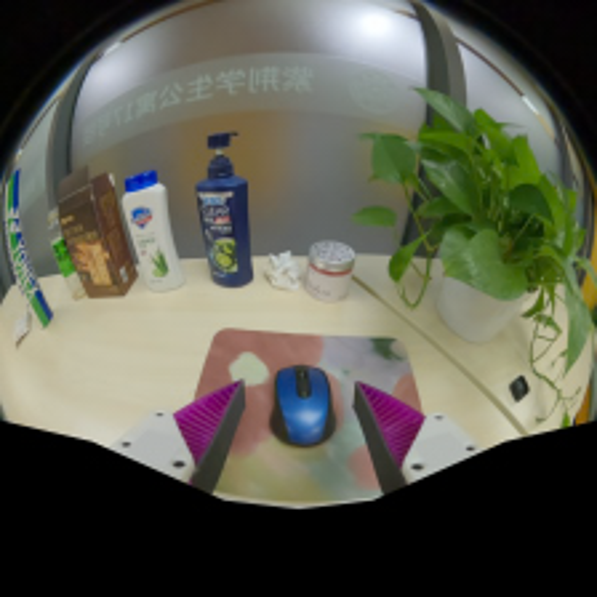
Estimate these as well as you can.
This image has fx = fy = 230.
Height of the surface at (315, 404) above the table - 1.5 inches
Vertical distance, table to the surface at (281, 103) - 12.0 inches
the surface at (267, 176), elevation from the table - 5.5 inches
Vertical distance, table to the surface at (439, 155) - 9.6 inches
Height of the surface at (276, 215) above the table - 1.9 inches
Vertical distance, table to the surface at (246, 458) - 0.0 inches
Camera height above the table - 9.3 inches
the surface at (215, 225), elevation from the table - 4.4 inches
